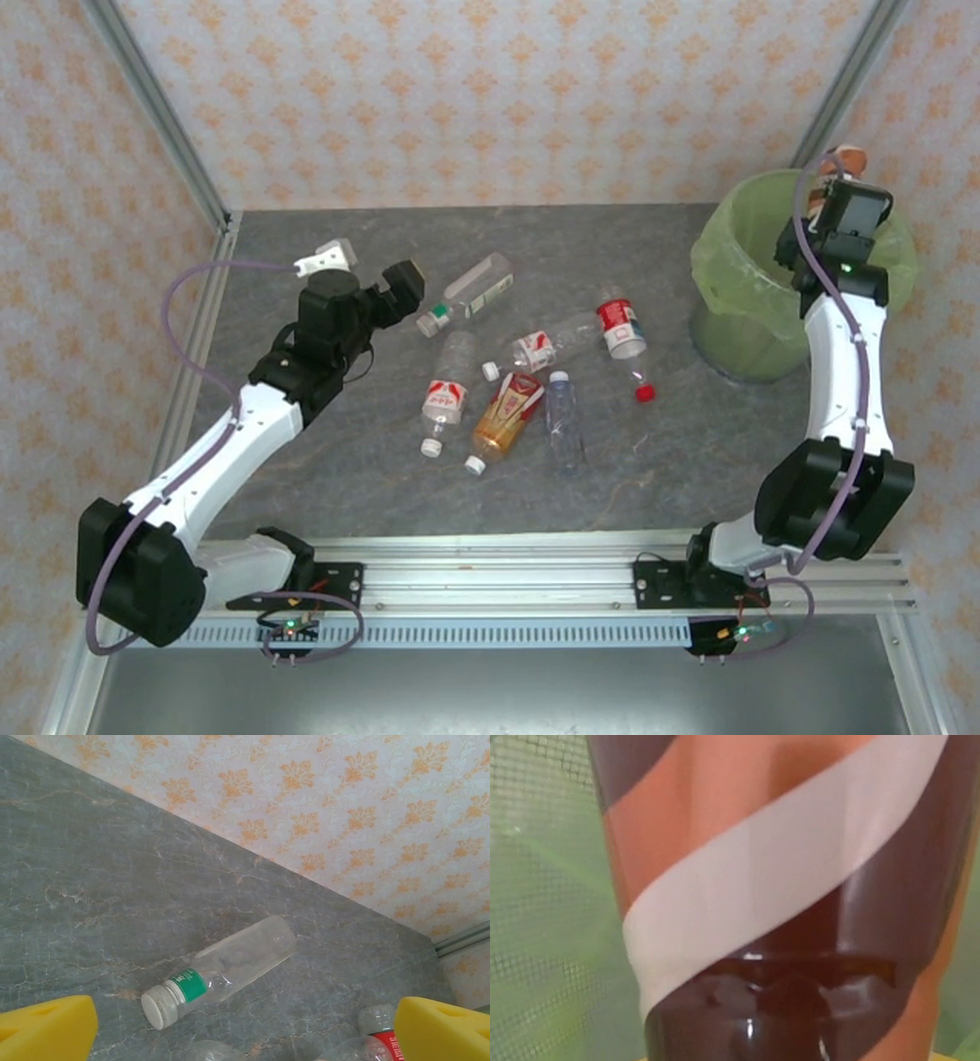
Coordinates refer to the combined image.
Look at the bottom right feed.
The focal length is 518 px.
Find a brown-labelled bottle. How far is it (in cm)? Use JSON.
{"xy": [793, 829], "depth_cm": 5.7}
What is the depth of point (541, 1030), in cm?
18.7
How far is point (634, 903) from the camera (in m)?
0.06
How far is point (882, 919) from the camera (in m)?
0.06
